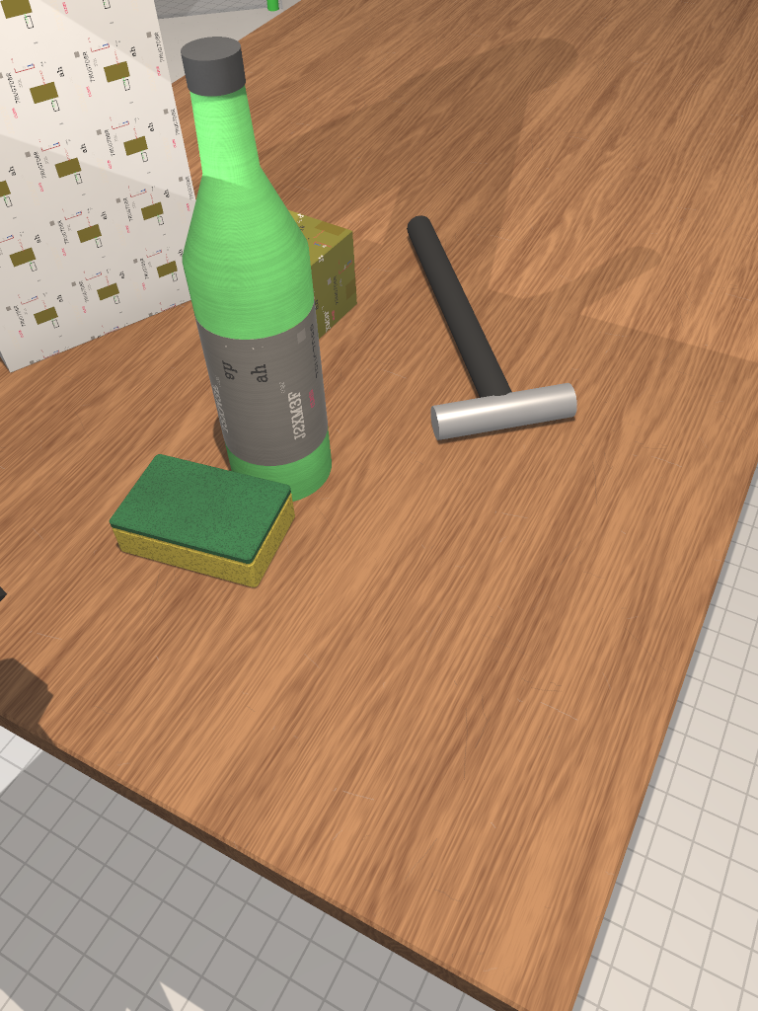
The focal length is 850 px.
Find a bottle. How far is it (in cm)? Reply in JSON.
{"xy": [252, 288], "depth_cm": 48.7}
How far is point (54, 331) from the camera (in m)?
0.735
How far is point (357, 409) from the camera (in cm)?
69.1
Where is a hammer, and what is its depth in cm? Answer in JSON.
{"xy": [479, 358], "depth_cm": 68.9}
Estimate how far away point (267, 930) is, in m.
1.135
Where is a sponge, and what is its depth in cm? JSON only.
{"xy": [204, 519], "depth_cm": 57.4}
